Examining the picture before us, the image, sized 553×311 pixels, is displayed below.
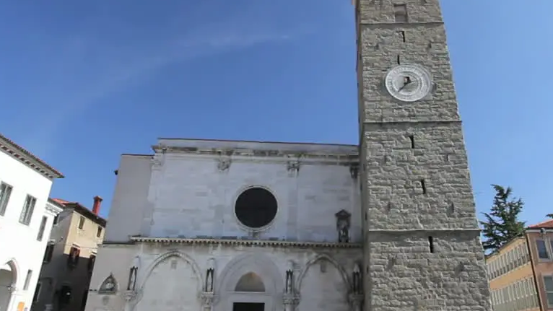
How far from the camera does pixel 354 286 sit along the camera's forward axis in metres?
23.5

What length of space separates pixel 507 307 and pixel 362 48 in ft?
67.6

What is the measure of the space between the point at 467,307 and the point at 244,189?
13208mm

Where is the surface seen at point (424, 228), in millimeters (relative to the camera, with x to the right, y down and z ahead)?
(6781, 3313, 20484)

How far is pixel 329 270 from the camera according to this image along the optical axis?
2415 centimetres

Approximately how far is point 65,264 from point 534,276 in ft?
93.9

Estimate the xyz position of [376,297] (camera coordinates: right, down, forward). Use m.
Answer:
(4.36, 6.07, 19.69)

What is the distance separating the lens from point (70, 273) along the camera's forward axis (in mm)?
32161

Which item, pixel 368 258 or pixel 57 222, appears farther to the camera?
pixel 57 222

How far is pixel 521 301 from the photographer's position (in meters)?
27.5

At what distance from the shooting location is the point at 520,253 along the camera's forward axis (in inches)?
1071

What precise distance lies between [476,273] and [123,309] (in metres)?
17.4

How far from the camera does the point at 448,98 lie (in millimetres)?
22838

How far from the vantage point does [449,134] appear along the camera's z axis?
22055 millimetres

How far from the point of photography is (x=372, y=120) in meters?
23.0

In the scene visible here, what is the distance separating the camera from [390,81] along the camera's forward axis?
23.7m

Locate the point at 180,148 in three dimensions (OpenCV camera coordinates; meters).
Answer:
(-5.43, -0.48, 27.23)

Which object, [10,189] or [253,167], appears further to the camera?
[253,167]

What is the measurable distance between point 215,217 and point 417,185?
36.7 feet

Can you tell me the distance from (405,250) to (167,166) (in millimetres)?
14180

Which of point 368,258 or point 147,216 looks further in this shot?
point 147,216

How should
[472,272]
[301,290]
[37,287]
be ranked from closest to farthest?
[472,272], [301,290], [37,287]

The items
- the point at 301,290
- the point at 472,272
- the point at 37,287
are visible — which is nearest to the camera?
the point at 472,272
